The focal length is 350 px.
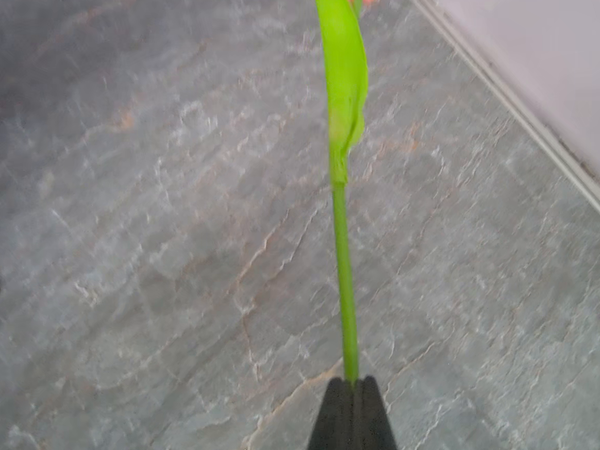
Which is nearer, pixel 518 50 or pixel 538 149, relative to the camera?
pixel 538 149

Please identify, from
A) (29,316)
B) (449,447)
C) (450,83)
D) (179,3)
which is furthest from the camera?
(179,3)

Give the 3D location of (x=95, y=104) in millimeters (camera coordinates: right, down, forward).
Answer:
(-187, -106, 345)

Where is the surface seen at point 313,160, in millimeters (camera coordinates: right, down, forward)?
(14, -53, 298)

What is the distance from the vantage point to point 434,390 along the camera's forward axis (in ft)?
0.75

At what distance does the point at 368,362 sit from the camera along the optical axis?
0.24 metres

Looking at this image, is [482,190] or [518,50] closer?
[482,190]

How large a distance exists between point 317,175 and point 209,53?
0.17 metres

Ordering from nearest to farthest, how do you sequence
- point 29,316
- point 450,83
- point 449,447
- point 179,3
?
point 449,447 < point 29,316 < point 450,83 < point 179,3

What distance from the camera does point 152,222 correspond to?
0.972 ft

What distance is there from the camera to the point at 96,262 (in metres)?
0.29

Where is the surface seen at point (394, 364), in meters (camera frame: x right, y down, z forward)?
(0.066, 0.088, 0.237)

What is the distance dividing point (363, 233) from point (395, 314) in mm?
61

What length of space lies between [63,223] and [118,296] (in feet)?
0.26

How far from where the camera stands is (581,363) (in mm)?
220

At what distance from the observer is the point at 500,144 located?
281mm

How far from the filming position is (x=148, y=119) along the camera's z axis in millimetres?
332

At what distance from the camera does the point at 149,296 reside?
276 mm

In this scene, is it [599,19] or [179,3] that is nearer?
[599,19]

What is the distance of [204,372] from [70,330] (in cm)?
10.2

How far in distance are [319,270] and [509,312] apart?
0.14 m

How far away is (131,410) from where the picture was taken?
251 millimetres

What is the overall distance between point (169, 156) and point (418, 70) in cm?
24.2
